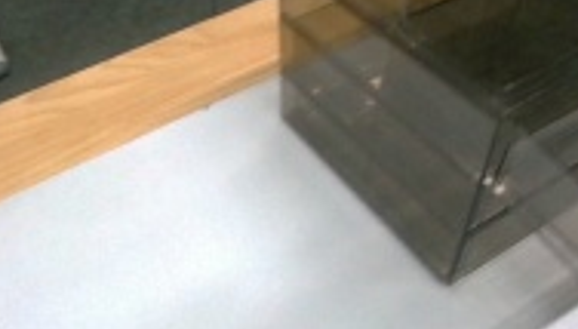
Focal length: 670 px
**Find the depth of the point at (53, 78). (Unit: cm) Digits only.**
134.2

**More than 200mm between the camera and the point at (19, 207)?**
Yes.

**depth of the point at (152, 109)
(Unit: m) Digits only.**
0.409

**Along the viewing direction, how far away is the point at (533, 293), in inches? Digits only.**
11.9

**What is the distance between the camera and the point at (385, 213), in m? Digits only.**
0.320

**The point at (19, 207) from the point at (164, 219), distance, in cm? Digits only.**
7.6

